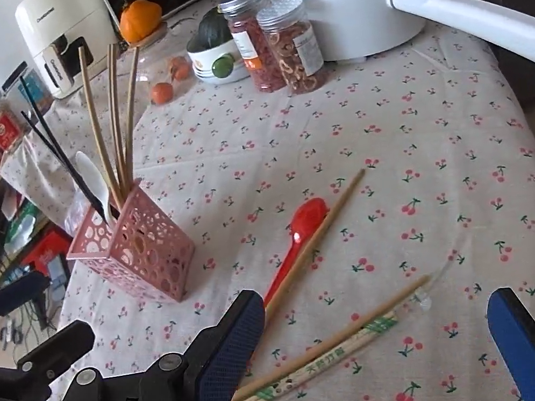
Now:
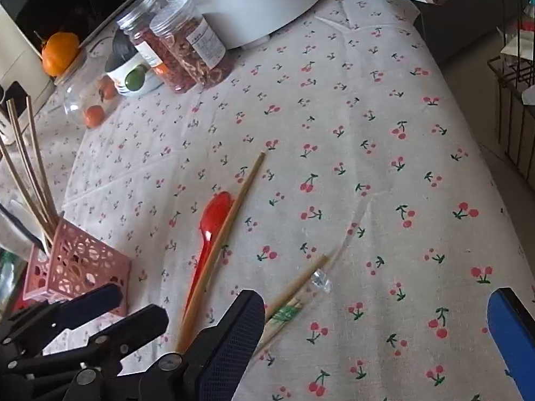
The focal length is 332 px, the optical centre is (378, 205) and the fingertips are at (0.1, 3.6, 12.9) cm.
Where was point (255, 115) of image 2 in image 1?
[354, 131]
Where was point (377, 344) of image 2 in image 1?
[469, 362]
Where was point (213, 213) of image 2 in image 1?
[305, 217]
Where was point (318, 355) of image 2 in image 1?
[409, 367]
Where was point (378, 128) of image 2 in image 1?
[479, 168]
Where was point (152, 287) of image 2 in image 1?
[220, 277]
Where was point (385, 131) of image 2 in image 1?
[485, 172]
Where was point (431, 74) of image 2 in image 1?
[524, 128]
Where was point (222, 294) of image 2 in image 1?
[308, 297]
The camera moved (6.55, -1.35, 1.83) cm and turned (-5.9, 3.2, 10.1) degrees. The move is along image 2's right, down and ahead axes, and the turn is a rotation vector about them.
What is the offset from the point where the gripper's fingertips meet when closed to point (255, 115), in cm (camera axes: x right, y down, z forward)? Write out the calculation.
Match in image 1: (354, 131)
Lens distortion: too large to triangulate
Depth by eye ≈ 31.7 cm
Right of the camera ≈ -12.7 cm
Down from the camera ≈ -9.3 cm
From the fingertips = (right, down, depth) - fingertips = (-12.7, -9.3, 31.7) - (0.1, 3.6, 12.9) = (-12.8, -12.9, 18.8) cm
Between the fingers? no
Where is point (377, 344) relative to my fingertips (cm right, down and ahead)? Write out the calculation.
Match in image 1: (469, 362)
Lens distortion: too large to triangulate
Depth by eye ≈ 19.2 cm
Right of the camera ≈ 0.0 cm
Down from the camera ≈ 8.5 cm
From the fingertips = (right, down, depth) - fingertips = (0.0, 8.5, 19.2) - (0.1, 3.6, 12.9) = (-0.1, 4.9, 6.3) cm
Between the fingers? no
